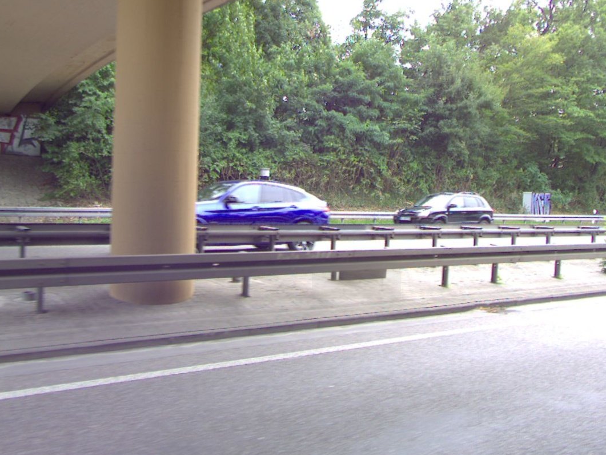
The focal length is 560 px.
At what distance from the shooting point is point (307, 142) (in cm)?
3055

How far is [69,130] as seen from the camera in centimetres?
2247

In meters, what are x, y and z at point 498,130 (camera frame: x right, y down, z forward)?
(13.13, -6.39, 39.86)

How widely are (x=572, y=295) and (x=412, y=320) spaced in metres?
4.40

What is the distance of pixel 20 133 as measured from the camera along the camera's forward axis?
2515cm

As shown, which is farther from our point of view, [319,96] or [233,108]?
[319,96]

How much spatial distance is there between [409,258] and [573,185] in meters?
44.3

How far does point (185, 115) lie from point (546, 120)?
122ft

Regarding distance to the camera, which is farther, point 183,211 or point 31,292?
point 183,211

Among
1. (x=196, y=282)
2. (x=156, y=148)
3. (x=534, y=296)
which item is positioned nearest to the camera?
(x=156, y=148)

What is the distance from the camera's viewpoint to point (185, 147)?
6.95 metres

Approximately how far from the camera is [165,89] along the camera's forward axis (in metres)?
6.61

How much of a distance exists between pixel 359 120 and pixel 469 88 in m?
7.52

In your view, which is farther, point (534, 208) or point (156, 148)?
point (534, 208)

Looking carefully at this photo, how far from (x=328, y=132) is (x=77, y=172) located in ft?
42.4

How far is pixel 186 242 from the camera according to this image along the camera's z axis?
709cm

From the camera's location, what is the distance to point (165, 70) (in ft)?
21.6

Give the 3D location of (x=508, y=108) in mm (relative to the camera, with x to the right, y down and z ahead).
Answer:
(13859, -7871, 40102)

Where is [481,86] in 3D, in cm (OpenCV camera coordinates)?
(1032, -794, 3408)

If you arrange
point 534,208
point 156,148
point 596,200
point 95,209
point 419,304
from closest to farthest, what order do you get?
point 156,148 → point 419,304 → point 95,209 → point 534,208 → point 596,200

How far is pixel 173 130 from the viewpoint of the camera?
264 inches

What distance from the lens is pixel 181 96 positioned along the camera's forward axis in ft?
22.4

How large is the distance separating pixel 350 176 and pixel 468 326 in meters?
24.9
